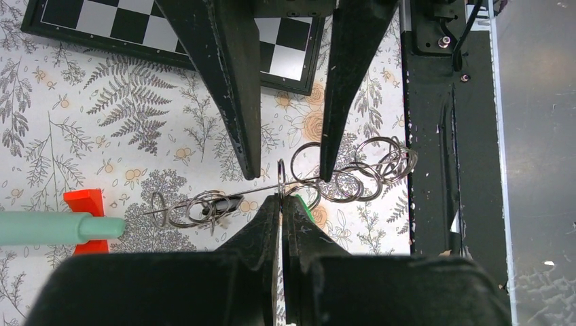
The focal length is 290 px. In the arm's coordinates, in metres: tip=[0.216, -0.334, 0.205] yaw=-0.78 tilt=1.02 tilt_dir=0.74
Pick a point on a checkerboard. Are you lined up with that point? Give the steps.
Checkerboard: pixel (126, 22)
Spot straight below the gripper: (271, 206)
Offset right in the image ≈ -0.164 m
Offset up in the image ≈ 0.200 m
Image right, in the arm's axes = (cos(yaw), sin(yaw)) = (cos(-0.78), sin(-0.78)) = (0.711, -0.703)
Image up, in the arm's axes = (-sin(yaw), cos(yaw)) = (0.703, 0.711)
Move = offset right × image right + offset up × image up = -0.164 × (0.711, -0.703) + 0.200 × (0.703, 0.711) = (0.024, 0.257) m
Target = tip + move = (0.216, -0.334) + (0.024, 0.257) = (0.240, -0.077) m
Length of the move = √(0.024² + 0.257²) = 0.258 m
Lined up (within 0.02 m)? 0.258 ≥ 0.02, so no
